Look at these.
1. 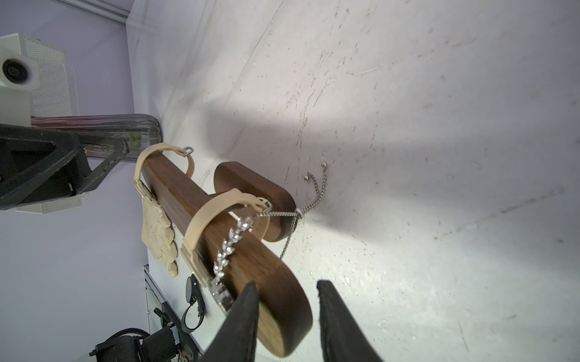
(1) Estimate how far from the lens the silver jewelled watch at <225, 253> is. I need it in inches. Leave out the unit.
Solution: 4.4
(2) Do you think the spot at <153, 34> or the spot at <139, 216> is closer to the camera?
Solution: spot at <153, 34>
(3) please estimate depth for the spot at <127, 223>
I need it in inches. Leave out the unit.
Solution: 25.2
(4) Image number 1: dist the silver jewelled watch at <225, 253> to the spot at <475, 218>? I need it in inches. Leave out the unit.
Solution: 5.3
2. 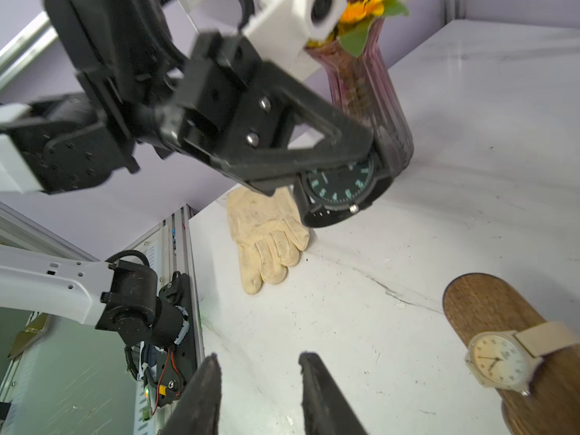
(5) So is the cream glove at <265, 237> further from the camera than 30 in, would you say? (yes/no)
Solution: No
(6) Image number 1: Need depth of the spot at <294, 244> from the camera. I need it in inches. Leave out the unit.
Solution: 7.9
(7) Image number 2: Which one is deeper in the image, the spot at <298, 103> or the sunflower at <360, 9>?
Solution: sunflower at <360, 9>
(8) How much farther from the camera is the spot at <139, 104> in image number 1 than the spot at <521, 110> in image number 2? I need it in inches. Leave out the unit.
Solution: 6.1
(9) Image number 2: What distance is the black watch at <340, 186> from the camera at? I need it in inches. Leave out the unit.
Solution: 6.2
